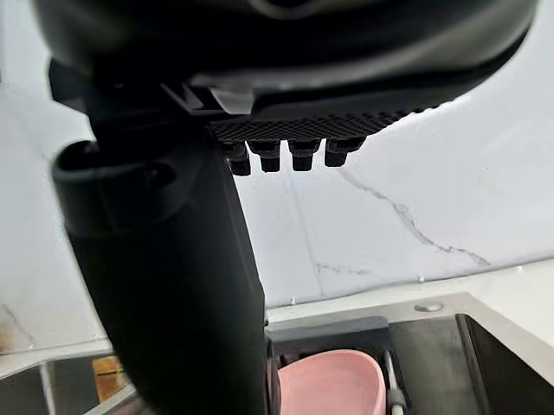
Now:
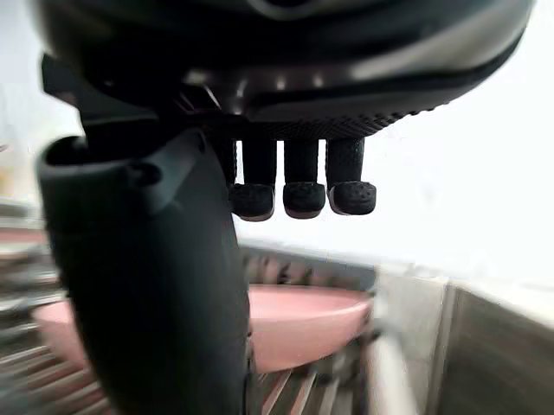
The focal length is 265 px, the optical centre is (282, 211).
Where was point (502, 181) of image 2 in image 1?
[462, 176]
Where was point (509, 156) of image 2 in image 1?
[458, 151]
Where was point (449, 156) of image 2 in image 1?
[405, 171]
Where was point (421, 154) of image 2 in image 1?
[379, 179]
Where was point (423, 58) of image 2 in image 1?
on the gripper
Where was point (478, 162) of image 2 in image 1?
[432, 167]
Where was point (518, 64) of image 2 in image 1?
hidden
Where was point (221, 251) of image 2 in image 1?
on the gripper
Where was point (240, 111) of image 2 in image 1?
on the gripper
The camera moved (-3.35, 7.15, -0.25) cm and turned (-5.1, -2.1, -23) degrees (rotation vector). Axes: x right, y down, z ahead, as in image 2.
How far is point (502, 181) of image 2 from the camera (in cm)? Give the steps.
In image 1: (462, 176)
Lens distortion: small
With the camera's turn undone = (462, 176) rotated by (5.1, 2.1, 23) degrees = (481, 229)
Shift in y = 229 - 181 = 48 px
Pixels from centre = 229 - 211 = 18 px
Depth = (focal length · move down - pixels from centre · move ahead) / shift = (265 · 7.15 - 18 · (-0.25)) / 48 = (1894.75 - (-4.5)) / 48 = 1899.25 / 48 = 39.6 cm
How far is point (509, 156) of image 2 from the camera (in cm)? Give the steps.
In image 1: (458, 151)
Lens distortion: small
With the camera's turn undone = (458, 151) rotated by (5.1, 2.1, 23) degrees = (489, 204)
Shift in y = 204 - 156 = 48 px
Pixels from centre = 204 - 211 = -7 px
Depth = (focal length · move down - pixels from centre · move ahead) / shift = (265 · 7.15 - (-7) · (-0.25)) / 48 = (1894.75 - 1.75) / 48 = 1893 / 48 = 39.4 cm
